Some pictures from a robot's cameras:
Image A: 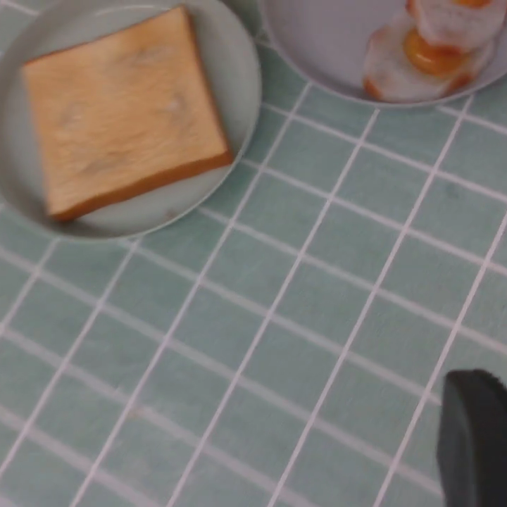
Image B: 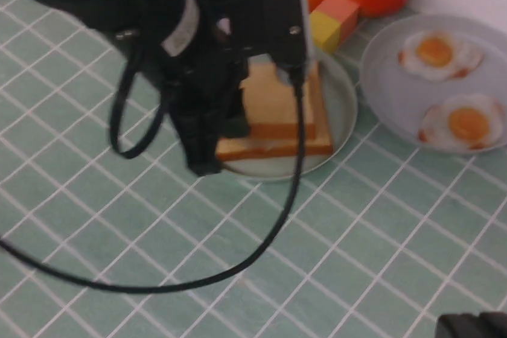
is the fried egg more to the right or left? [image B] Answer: Right
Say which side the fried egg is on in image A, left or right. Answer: Right
